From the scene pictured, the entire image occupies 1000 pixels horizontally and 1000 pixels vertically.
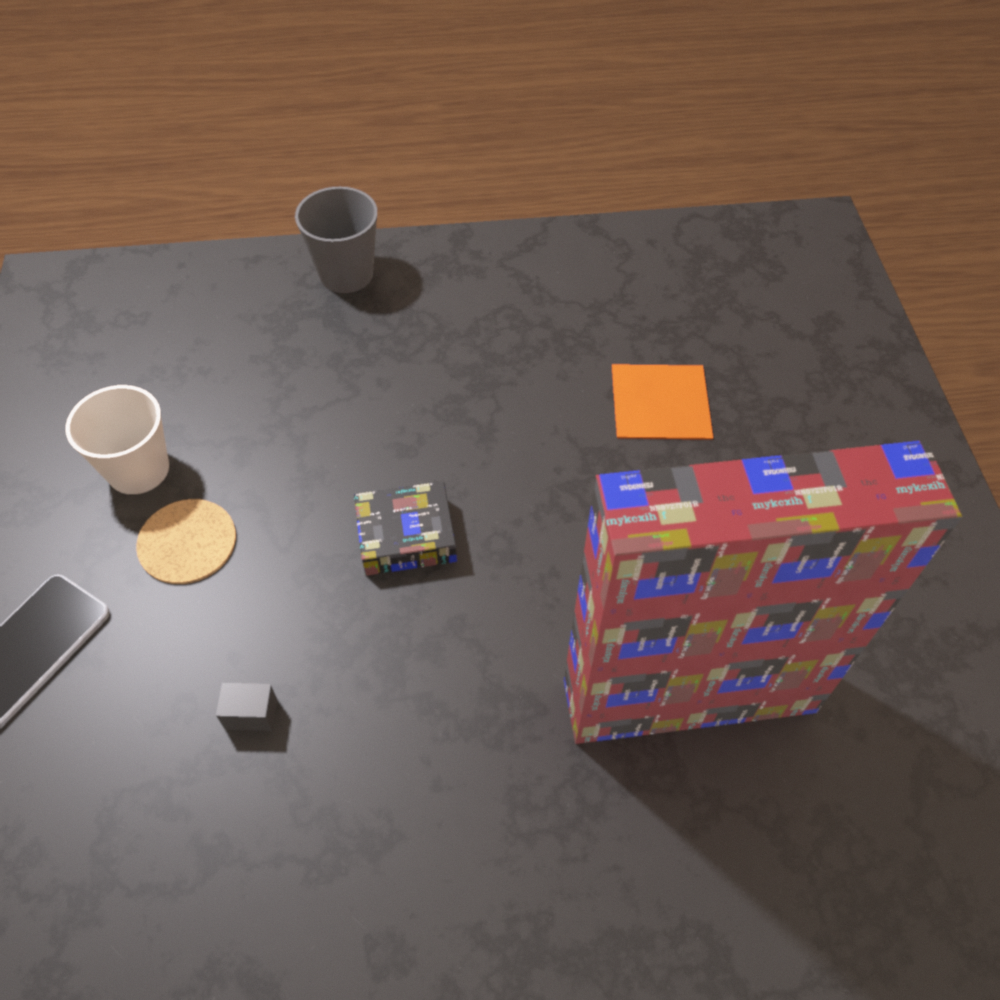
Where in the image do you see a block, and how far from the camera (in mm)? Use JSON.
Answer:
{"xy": [246, 706], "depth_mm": 781}

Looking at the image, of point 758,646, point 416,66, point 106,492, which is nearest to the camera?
point 758,646

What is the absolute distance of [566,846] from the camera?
0.752m

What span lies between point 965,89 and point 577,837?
2.325 meters

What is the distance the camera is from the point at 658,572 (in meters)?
0.569

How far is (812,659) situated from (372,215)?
0.650 m

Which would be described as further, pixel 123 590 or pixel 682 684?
pixel 123 590

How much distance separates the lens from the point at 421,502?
0.892 m

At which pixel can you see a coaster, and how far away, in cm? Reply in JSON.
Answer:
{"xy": [186, 541], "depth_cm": 89.7}

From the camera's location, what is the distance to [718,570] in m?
0.577

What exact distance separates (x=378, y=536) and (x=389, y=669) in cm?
12.0

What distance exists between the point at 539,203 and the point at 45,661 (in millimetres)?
1598

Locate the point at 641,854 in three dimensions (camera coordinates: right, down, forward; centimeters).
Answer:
(10.9, 27.2, 74.9)

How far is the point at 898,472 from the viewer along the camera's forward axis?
1.899ft

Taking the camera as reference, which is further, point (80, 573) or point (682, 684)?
point (80, 573)

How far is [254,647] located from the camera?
0.843 meters

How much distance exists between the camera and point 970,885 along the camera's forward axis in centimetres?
73.9

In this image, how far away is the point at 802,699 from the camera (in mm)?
782

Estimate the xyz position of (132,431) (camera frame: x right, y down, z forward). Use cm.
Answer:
(-35.6, -6.6, 94.3)
